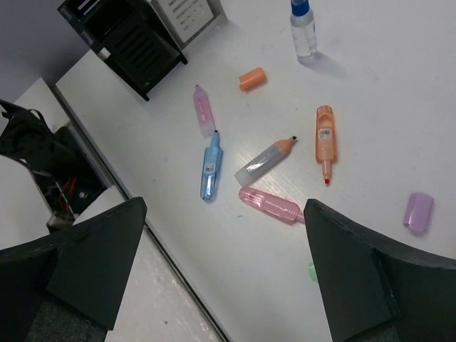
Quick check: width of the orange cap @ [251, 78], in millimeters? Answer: ~27 millimeters
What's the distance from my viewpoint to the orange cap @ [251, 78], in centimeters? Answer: ~44.5 centimeters
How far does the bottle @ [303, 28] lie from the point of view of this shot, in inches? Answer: ~14.8 inches
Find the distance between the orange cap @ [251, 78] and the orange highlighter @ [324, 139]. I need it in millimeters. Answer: ~157 millimeters
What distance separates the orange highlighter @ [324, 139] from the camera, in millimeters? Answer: ~373 millimeters
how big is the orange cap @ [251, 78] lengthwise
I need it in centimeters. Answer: ~4.6 centimeters
